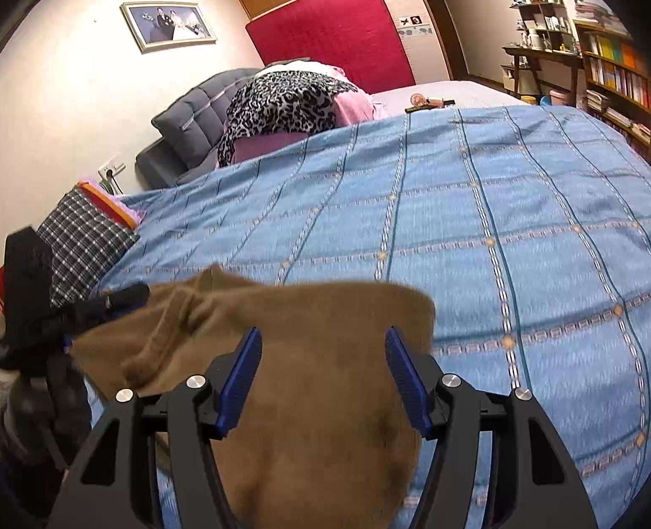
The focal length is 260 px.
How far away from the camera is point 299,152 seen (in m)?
0.620

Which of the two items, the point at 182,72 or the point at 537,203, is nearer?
the point at 537,203

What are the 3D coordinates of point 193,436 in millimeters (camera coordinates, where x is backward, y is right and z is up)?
(-49, -34, -44)

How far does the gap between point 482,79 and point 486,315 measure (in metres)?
5.548

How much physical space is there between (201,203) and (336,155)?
1.349 feet

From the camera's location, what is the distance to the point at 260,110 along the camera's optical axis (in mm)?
980

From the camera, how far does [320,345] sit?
0.574ft

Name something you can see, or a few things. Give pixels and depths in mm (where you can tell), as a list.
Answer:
- leopard-print bedding [281,104]: 933 mm
- blue checked bedspread [470,226]: 281 mm
- plaid pillow [80,239]

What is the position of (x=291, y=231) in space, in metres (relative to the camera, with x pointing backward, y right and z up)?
(-0.414, -0.054, 0.054)

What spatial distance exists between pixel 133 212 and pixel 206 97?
107.5 cm

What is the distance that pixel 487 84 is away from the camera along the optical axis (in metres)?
3.044

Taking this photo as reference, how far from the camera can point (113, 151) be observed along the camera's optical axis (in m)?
0.968

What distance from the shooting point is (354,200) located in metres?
0.418

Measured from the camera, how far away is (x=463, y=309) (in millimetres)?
210

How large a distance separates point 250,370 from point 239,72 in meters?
2.600

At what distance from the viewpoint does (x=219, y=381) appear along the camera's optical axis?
0.252ft

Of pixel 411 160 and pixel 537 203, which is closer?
pixel 537 203

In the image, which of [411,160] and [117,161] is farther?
[117,161]
